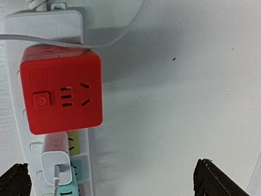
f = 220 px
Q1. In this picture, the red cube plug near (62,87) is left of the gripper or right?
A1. Relative to the gripper, the red cube plug near (62,87) is on the left.

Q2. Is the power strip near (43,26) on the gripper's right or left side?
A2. To reach the power strip near (43,26), the hand has to go left.

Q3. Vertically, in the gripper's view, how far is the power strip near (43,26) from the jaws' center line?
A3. In the gripper frame, the power strip near (43,26)'s up/down displacement from the approach line is 32 mm up.

